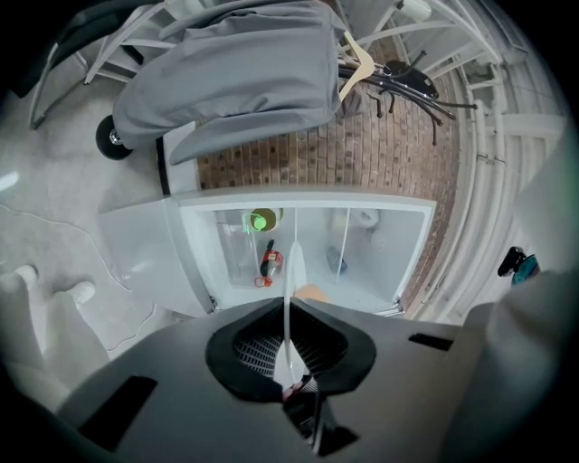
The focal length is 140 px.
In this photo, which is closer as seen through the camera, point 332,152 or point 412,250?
point 412,250

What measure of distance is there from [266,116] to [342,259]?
709mm

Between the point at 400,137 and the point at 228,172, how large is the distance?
1.22 m

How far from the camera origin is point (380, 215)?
1.882 feet

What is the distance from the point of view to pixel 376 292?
54.7 cm

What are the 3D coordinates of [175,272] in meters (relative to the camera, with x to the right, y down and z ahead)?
(-0.384, 0.145, 0.373)

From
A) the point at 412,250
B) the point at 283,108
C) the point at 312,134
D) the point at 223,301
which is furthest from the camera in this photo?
the point at 312,134

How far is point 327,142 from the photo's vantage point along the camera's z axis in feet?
2.46

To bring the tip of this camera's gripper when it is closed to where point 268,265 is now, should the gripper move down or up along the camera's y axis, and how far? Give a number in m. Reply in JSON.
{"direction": "down", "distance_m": 0.109}

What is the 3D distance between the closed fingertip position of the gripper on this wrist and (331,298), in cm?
53.6

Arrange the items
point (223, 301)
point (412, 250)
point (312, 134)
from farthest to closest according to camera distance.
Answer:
point (312, 134) > point (223, 301) > point (412, 250)

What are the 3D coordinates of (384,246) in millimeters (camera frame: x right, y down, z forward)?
(435, 76, 546)

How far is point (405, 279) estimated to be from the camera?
16.84 inches

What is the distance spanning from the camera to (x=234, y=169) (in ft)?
2.73

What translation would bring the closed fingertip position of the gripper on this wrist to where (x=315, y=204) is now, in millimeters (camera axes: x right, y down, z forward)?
(59, -117, 231)

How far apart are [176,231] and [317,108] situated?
0.57 metres

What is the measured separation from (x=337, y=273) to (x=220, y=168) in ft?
3.14

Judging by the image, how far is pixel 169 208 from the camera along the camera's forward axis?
316 millimetres

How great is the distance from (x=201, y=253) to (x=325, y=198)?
432 mm

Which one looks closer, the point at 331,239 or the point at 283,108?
the point at 283,108

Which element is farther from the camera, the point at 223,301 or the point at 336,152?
the point at 336,152

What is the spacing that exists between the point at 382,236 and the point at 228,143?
71.7 cm

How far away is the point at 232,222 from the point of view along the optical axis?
494mm

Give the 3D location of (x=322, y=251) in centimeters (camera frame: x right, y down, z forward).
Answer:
(21.6, 14.3, 86.0)

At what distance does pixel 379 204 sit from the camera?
1.088 ft

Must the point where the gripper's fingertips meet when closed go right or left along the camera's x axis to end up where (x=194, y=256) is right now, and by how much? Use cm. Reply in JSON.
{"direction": "left", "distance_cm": 34.0}

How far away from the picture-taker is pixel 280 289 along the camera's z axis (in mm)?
607
